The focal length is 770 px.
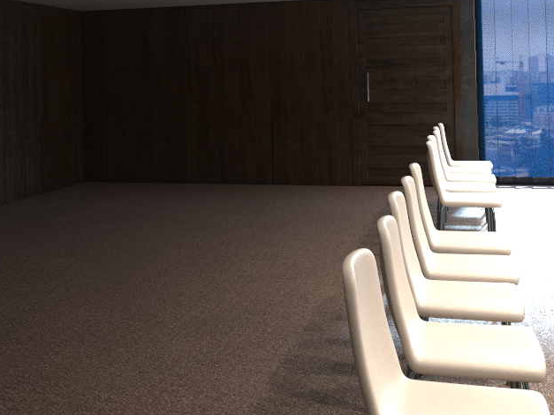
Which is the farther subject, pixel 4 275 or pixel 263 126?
pixel 263 126

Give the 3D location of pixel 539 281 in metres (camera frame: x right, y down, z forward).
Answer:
(1.78, 0.48, 5.50)

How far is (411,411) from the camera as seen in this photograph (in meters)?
2.38

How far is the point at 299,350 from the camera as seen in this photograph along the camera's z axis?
4.24 metres

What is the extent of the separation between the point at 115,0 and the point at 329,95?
9.93 ft

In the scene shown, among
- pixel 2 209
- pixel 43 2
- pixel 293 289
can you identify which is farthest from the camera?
pixel 43 2

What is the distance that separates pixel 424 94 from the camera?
9.84 m

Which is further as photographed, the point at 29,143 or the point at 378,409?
the point at 29,143

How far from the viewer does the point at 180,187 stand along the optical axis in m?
10.4

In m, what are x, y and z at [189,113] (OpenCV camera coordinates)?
(-1.21, -1.29, 10.62)

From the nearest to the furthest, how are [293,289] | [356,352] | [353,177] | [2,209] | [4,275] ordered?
1. [356,352]
2. [293,289]
3. [4,275]
4. [2,209]
5. [353,177]

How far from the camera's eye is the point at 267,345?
14.1ft

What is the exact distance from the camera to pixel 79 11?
10698 millimetres

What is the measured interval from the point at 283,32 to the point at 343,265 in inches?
325

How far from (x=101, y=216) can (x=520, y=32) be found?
560cm

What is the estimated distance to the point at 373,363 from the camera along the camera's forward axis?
2.41 meters

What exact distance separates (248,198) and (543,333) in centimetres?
531

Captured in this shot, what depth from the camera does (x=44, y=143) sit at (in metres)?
10.1

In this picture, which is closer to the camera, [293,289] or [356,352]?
[356,352]

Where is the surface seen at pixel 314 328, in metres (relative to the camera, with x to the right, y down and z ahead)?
(0.21, 0.67, 4.57)

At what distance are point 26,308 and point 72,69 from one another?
625cm

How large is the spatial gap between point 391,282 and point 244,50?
26.2ft

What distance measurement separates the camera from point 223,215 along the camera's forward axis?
8.22 meters
